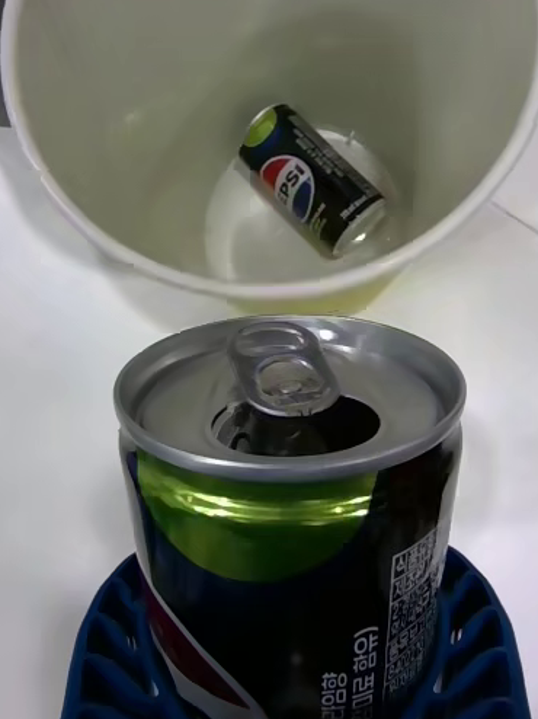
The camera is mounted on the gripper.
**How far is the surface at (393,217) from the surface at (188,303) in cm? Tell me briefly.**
About 16.4 cm apart.

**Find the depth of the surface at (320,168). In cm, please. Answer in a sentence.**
It's roughly 38.6 cm from the lens.

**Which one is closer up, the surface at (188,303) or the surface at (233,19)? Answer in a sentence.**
The surface at (233,19) is closer to the camera.

